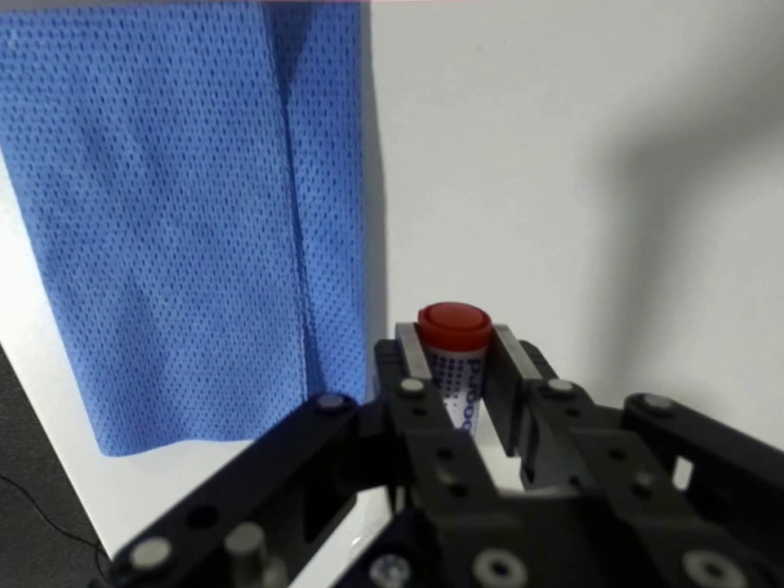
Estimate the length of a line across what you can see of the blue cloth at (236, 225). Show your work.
Actual size ~ 13.1 cm
Edge pixels: (29, 234), (362, 220)
Size in pixels = sqrt((362 - 29)**2 + (234 - 220)**2) = 333 px
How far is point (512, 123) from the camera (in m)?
0.22
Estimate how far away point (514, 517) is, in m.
0.09
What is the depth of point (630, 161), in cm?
22.1
